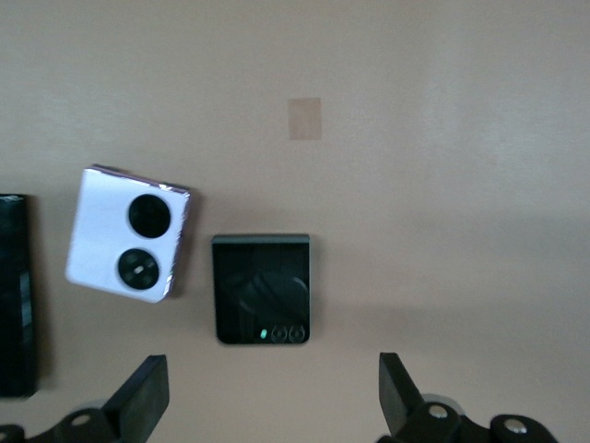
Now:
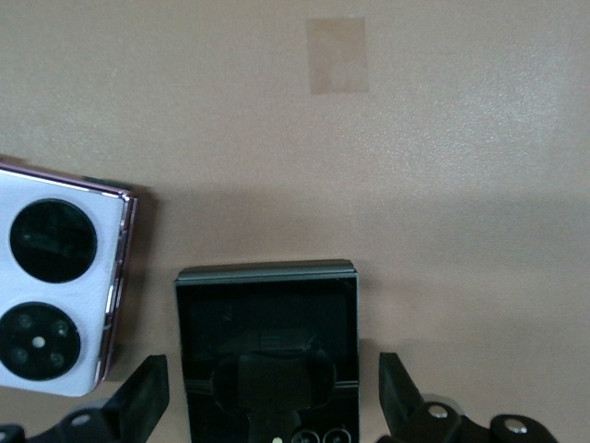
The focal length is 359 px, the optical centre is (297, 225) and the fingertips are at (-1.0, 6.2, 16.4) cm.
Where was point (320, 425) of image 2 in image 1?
[288, 323]
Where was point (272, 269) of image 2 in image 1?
[265, 236]
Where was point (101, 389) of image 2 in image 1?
[165, 301]
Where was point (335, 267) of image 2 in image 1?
[299, 237]
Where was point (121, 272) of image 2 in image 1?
[181, 235]
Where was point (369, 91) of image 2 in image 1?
[322, 139]
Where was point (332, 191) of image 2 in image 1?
[299, 195]
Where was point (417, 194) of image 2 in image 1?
[348, 198]
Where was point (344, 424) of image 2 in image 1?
[301, 324]
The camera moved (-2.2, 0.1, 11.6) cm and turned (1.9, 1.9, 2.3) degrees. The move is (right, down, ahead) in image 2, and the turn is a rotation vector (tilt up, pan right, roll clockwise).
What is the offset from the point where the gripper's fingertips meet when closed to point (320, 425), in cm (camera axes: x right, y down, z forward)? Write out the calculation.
Same point in image 1: (288, 323)
Lens distortion: small
Without the rotation = (288, 323) rotated by (-1.9, -1.9, -2.3) degrees = (280, 337)
Shift in y = 337 - 425 = -88 px
Pixels from centre = 337 - 225 = 112 px
Depth = (focal length * move down - pixels from centre * move ahead) / shift = (359 * 0.1 - 112 * 11.6) / (-88) = (35.9 - 1299.2) / (-88) = -1263.3 / (-88) = 14.4 cm
Right of the camera = (x - centre x) * depth / focal length = (320 - 297) * 14.4 / 359 = 0.9 cm
Down from the camera = (y - centre y) * depth / focal length = (425 - 225) * 14.4 / 359 = 8.0 cm
From the fingertips = (right, down, depth) - fingertips = (0.9, 8.0, 14.4) - (-1.0, 6.2, 16.4) = (1.9, 1.8, -2.0) cm
If I closed now, would that point be between the fingertips? maybe
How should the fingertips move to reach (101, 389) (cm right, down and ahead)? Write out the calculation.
Same point in image 1: (165, 301)
Lens distortion: small
Without the rotation = (165, 301) rotated by (-1.9, -1.9, -2.3) degrees = (154, 320)
Shift in y = 320 - 389 = -69 px
Pixels from centre = 320 - 225 = 95 px
Depth = (focal length * move down - pixels from centre * move ahead) / shift = (359 * 0.1 - 95 * 11.6) / (-69) = (35.9 - 1102) / (-69) = -1066.1 / (-69) = 15.5 cm
Right of the camera = (x - centre x) * depth / focal length = (101 - 297) * 15.5 / 359 = -8.5 cm
Down from the camera = (y - centre y) * depth / focal length = (389 - 225) * 15.5 / 359 = 7.1 cm
From the fingertips = (right, down, depth) - fingertips = (-8.5, 7.1, 15.5) - (-1.0, 6.2, 16.4) = (-7.5, 0.9, -0.9) cm
If I closed now, would that point be between the fingertips? no
